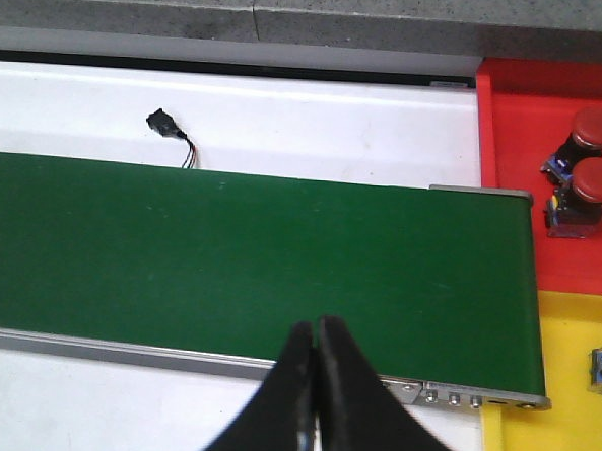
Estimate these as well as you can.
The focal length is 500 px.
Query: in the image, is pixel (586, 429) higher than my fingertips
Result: no
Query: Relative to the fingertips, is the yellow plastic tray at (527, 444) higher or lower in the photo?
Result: lower
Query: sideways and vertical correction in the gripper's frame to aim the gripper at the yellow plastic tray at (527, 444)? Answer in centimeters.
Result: 14.9 cm right and 20.1 cm down
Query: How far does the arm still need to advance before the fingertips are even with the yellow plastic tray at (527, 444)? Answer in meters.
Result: 0.177 m
